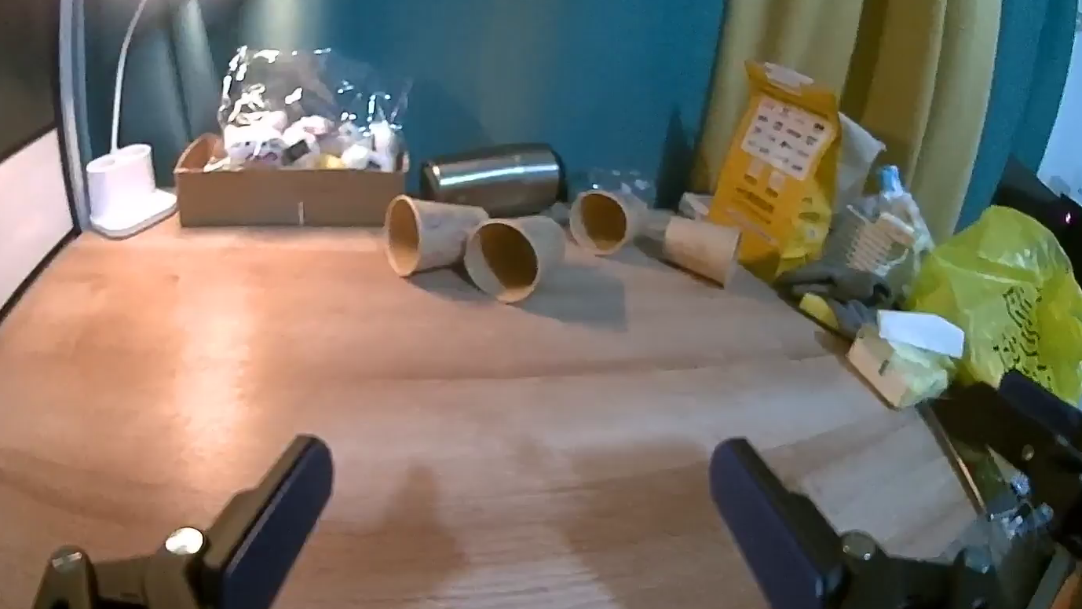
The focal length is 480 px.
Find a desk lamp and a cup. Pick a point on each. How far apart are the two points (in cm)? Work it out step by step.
Desk lamp: at (125, 201), depth ≈ 39.1 cm
Cup: at (509, 254), depth ≈ 44.3 cm
Gap in the image plane ≈ 43.1 cm
Depth gap = 44.3 - 39.1 = 5.2 cm
Distance = sqrt(gap in the image plane^2 + depth gap^2) = sqrt(43.1^2 + 5.2^2) = 43.4 cm
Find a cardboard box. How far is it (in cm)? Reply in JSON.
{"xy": [246, 194], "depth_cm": 42.6}
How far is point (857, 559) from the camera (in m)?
0.061
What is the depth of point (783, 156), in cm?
50.3
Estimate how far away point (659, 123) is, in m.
0.636
